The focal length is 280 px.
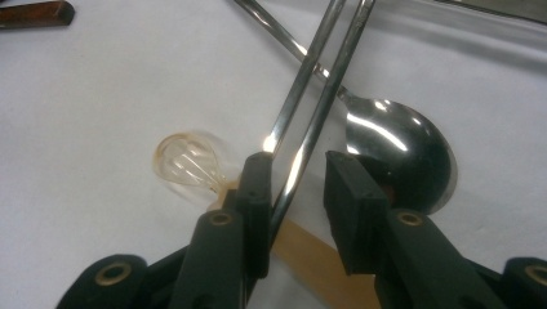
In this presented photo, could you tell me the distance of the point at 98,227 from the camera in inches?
5.53

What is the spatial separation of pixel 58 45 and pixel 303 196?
20.6 centimetres

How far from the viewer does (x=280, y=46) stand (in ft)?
0.498

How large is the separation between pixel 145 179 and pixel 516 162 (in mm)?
164

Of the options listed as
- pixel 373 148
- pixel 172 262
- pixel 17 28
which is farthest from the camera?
pixel 17 28

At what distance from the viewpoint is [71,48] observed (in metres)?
0.191

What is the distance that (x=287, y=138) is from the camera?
0.399ft

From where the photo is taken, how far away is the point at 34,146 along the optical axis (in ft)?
0.554

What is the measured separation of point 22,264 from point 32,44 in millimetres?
156

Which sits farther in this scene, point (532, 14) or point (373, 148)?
point (532, 14)

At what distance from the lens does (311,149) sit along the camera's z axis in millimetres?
112

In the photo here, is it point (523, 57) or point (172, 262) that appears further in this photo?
point (523, 57)

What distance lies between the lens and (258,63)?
0.151m

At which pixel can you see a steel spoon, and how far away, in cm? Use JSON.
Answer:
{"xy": [399, 155], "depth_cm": 10.1}

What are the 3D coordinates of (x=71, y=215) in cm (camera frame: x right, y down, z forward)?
(-10.6, 3.2, 14.6)

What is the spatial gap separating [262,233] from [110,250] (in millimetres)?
104

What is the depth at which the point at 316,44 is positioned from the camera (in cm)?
13.1

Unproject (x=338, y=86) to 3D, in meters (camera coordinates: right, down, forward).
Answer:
(0.028, -0.029, 0.119)
